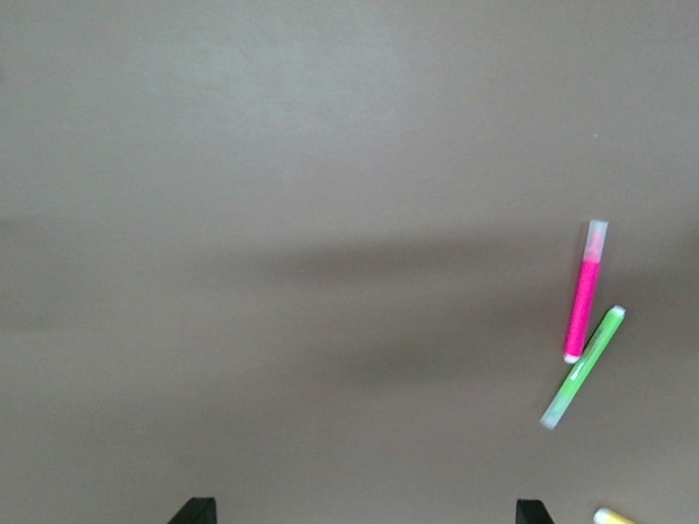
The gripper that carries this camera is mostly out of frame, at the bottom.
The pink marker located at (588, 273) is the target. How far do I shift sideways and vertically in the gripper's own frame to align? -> 7.0 inches right / 3.0 inches up
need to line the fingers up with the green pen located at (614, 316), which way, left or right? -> Right
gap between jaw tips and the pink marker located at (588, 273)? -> 13.8 inches
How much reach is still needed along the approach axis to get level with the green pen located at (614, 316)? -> 11.8 inches
